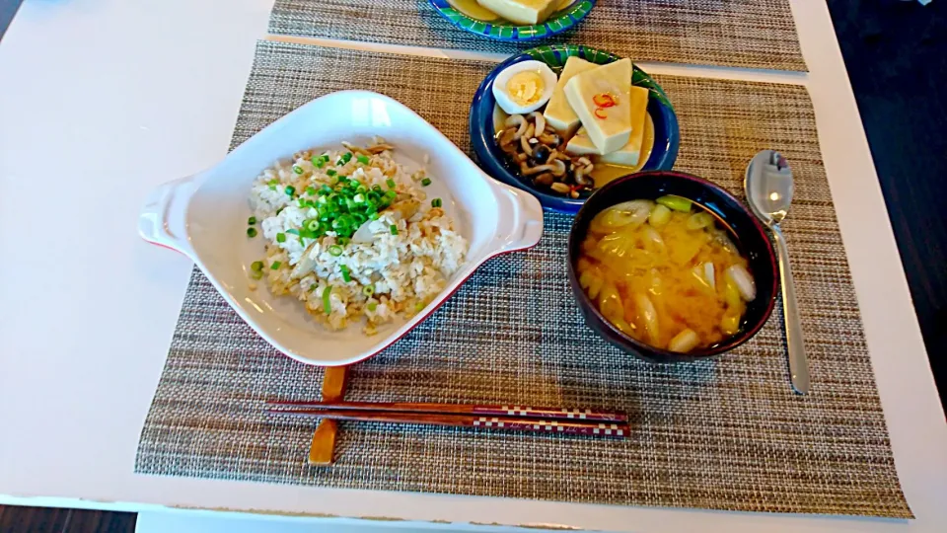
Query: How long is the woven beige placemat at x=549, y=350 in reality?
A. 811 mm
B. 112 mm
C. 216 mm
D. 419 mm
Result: D.
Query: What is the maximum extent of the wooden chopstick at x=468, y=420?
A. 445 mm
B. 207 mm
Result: B.
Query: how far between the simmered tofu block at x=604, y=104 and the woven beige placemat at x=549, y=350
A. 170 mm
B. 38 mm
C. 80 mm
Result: A.
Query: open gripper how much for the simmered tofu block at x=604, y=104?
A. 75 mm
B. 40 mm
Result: B.
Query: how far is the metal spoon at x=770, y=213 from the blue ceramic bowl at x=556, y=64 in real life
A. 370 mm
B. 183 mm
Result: B.
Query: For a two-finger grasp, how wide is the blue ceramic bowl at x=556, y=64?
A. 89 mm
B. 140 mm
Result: B.
